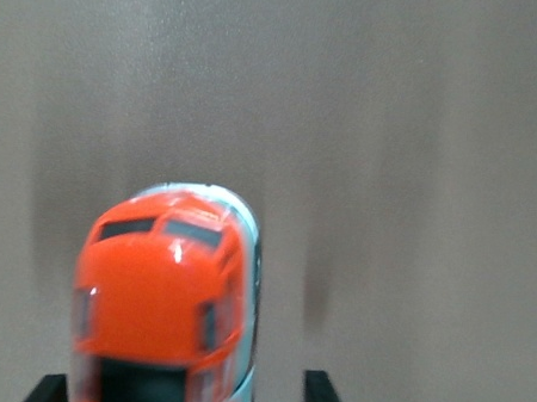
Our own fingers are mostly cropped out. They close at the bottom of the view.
Straight-line range from the fingertips to the bus at pixel column 160, row 327: 5.5 centimetres.
